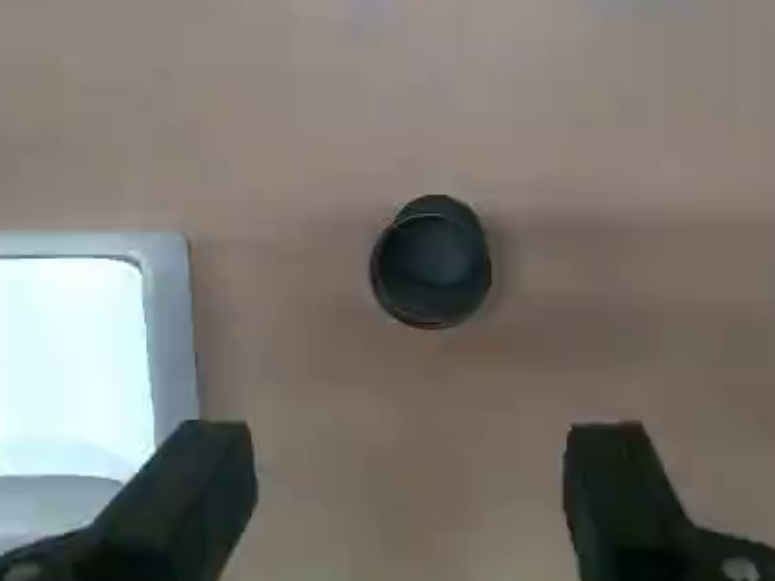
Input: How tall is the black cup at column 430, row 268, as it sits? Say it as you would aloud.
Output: Nine centimetres.
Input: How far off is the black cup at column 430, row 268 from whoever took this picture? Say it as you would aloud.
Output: Sixty-three centimetres.
